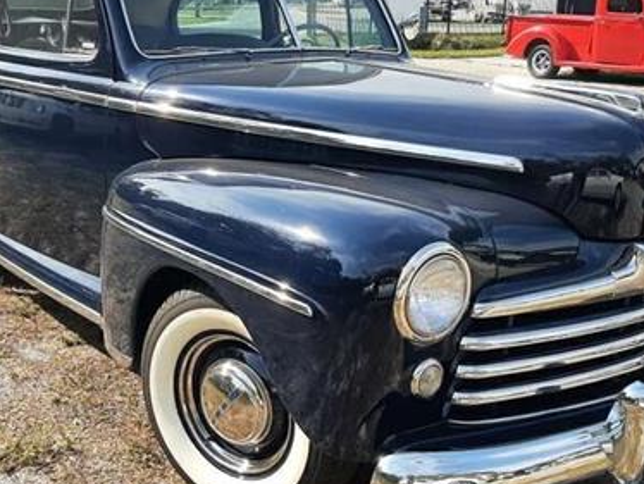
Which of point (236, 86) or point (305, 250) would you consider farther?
point (236, 86)

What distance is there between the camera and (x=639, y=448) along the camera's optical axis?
93.6 inches

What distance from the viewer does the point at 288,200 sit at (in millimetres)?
2523

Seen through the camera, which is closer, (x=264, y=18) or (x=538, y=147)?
(x=538, y=147)

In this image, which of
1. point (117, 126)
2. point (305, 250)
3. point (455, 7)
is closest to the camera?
point (305, 250)

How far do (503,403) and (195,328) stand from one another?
3.04 ft

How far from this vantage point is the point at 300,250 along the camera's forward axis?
7.62 feet

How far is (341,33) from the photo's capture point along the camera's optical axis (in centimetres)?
400

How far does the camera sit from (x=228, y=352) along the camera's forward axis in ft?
8.94

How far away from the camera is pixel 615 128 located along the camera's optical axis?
8.92ft

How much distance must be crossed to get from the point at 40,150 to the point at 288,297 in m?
1.79

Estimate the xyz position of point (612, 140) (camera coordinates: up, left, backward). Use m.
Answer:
(0.30, -0.85, -2.69)

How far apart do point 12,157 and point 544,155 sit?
91.6 inches

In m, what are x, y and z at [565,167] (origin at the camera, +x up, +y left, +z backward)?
(0.21, -0.69, -2.61)

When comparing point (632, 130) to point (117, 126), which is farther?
point (117, 126)

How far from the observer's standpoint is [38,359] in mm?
3848

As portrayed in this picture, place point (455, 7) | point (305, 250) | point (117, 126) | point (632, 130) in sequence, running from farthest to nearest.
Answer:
point (455, 7), point (117, 126), point (632, 130), point (305, 250)

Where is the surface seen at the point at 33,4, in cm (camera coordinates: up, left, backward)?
(101, 123, -385)

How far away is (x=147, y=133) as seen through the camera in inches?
126

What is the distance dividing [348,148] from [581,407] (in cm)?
100

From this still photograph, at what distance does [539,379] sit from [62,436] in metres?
1.72

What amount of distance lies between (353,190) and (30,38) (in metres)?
1.96

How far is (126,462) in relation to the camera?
121 inches
